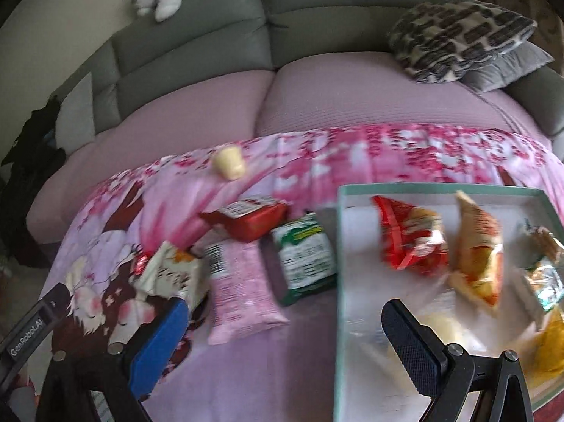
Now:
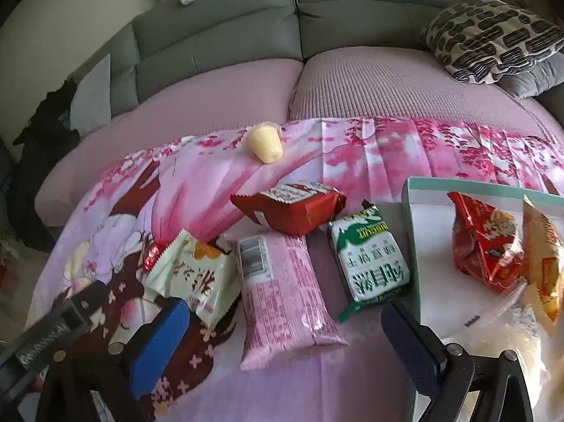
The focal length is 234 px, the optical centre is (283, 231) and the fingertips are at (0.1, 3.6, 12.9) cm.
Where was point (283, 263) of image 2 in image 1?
[236, 262]
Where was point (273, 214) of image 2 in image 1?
[229, 225]
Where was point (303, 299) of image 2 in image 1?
[250, 288]
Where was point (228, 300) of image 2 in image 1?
[201, 293]
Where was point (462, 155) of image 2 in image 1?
[407, 157]
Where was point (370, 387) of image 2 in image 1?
[311, 357]
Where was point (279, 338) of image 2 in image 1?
[232, 318]
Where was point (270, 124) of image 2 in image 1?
[233, 145]
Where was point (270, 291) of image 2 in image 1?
[225, 283]
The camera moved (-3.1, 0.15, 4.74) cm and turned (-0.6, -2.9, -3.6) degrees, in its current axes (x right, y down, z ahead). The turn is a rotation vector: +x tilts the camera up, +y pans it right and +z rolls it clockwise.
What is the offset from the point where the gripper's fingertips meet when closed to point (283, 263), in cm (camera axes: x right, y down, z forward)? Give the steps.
Same point in image 1: (236, 262)
Lens distortion: small
With the camera's turn undone = (236, 262) rotated by (0.6, 2.9, 3.6) degrees = (247, 257)
Shift in x = 247 − 283 = -36 px
Pixels from centre = 247 − 283 = -36 px
Depth = (focal length × move right − pixels from centre × move ahead) / shift = (234 × (-3.1) − (-36) × 4.74) / (-36) = (-725.4 − (-170.64)) / (-36) = -554.76 / (-36) = 15.4 cm
Right of the camera = (x − centre x) × depth / focal length = (283 − 283) × 15.4 / 234 = 0.0 cm
Down from the camera = (y − centre y) × depth / focal length = (263 − 231) × 15.4 / 234 = 2.1 cm
From the fingertips = (right, down, depth) − fingertips = (0.0, 2.1, 15.4) − (0.1, 3.6, 12.9) = (-0.1, -1.5, 2.5) cm
Between the fingers? no
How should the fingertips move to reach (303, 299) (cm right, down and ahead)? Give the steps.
Same point in image 1: (250, 288)
Lens distortion: small
With the camera's turn undone = (250, 288) rotated by (0.6, 2.9, 3.6) degrees = (259, 283)
Shift in x = 259 − 303 = -44 px
Pixels from centre = 259 − 283 = -24 px
Depth = (focal length × move right − pixels from centre × move ahead) / shift = (234 × (-3.1) − (-24) × 4.74) / (-44) = (-725.4 − (-113.76)) / (-44) = -611.64 / (-44) = 13.9 cm
Right of the camera ≈ 1.2 cm
Down from the camera ≈ 4.2 cm
From the fingertips = (right, down, depth) − fingertips = (1.2, 4.2, 13.9) − (0.1, 3.6, 12.9) = (1.1, 0.6, 1.0) cm
Between the fingers? maybe
